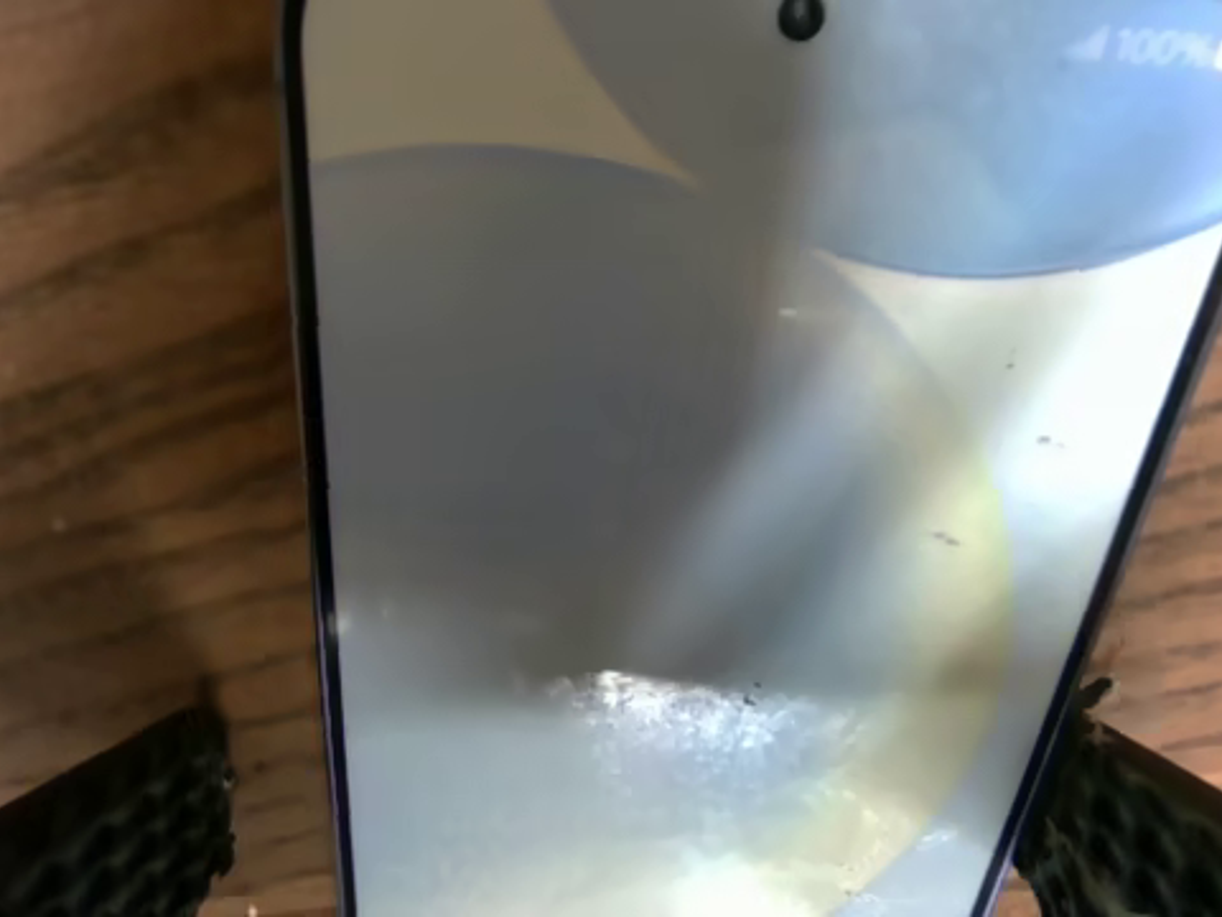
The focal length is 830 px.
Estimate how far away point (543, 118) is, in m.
0.07
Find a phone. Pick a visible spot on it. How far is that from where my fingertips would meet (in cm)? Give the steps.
Where the fingertips would meet: at (584, 753), depth: about 9.5 cm
Phone: at (762, 266), depth: about 6.8 cm
Forward = object depth - fingertip depth = 6.8 - 9.5 = -2.7 cm
Right of the fingertips: about 1.5 cm
Down from the fingertips: about -5.0 cm
Total distance = sqrt(forward^2 + right^2 + down^2) = sqrt((-2.7)^2 + 1.5^2 + (-5.0)^2) = 5.9 cm
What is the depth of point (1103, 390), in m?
0.07
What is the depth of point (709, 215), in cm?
6.7
